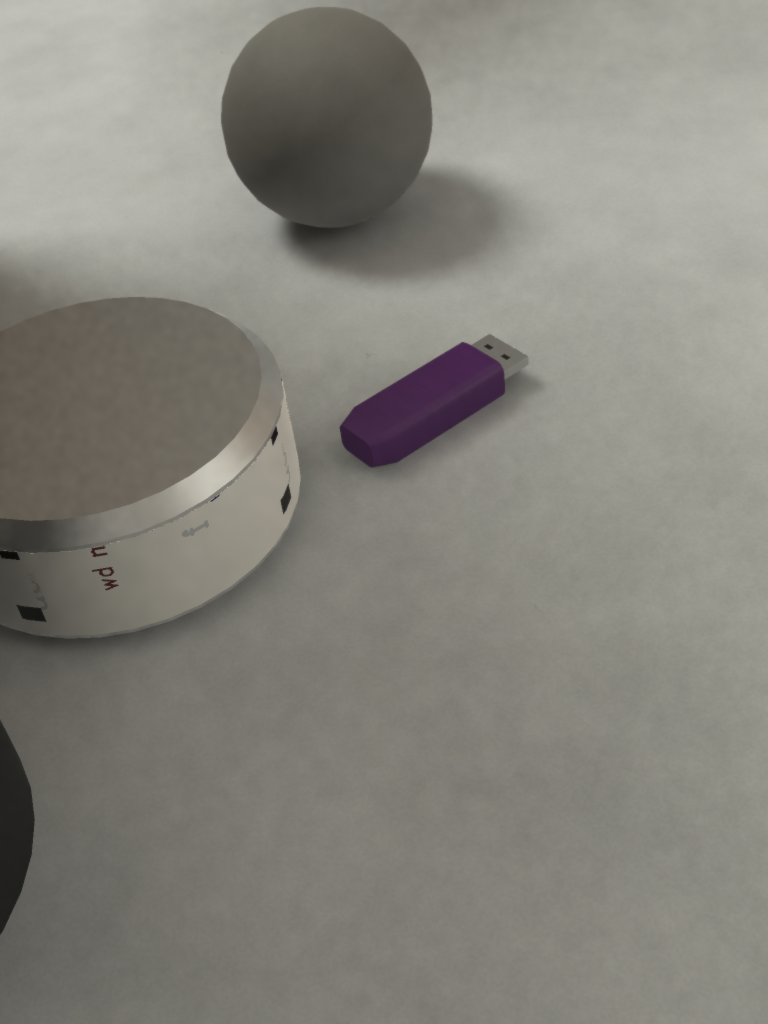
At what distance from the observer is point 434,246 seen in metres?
0.379

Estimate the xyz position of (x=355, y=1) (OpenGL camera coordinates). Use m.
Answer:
(-0.011, 0.201, -0.513)

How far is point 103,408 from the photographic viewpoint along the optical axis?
0.924 feet

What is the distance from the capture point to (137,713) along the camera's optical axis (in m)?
0.265

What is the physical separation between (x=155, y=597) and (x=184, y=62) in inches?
11.35

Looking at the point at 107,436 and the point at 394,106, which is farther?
the point at 394,106

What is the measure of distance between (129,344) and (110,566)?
61 mm

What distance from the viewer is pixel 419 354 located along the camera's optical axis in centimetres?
34.2

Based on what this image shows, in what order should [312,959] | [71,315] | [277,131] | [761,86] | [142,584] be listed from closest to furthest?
[312,959]
[142,584]
[71,315]
[277,131]
[761,86]

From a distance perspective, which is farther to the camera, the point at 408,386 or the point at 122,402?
the point at 408,386

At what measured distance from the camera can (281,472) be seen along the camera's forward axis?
285mm

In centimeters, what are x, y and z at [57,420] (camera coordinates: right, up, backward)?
(-7.0, 2.0, -28.0)

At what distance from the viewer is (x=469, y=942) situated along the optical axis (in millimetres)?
221

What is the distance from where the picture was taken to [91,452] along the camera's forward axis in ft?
0.890

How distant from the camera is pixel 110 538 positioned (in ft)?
0.844

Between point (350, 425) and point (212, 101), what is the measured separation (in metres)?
0.205

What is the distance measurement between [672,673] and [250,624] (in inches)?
3.49
